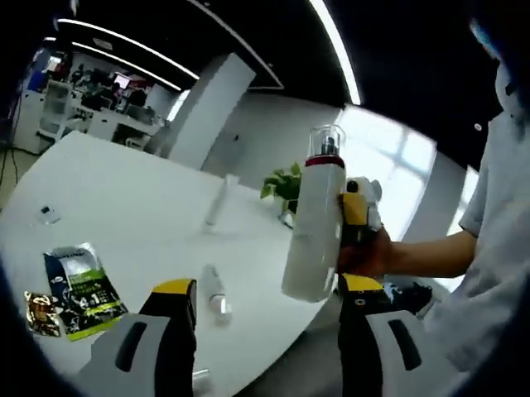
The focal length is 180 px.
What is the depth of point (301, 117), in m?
2.83
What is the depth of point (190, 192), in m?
0.74
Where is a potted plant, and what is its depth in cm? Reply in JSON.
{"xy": [282, 184], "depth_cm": 112.7}
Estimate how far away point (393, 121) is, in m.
2.03
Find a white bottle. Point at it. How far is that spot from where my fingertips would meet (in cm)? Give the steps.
Where the fingertips would meet: pixel (264, 266), depth ≈ 12.4 cm
White bottle: pixel (315, 241), depth ≈ 12.7 cm
Forward = object depth - fingertip depth = 12.7 - 12.4 = 0.3 cm
Right of the fingertips ≈ 3.9 cm
Down from the fingertips ≈ -1.8 cm
Straight-line distance = sqrt(forward^2 + right^2 + down^2) = sqrt(0.3^2 + 3.9^2 + (-1.8)^2) = 4.3 cm
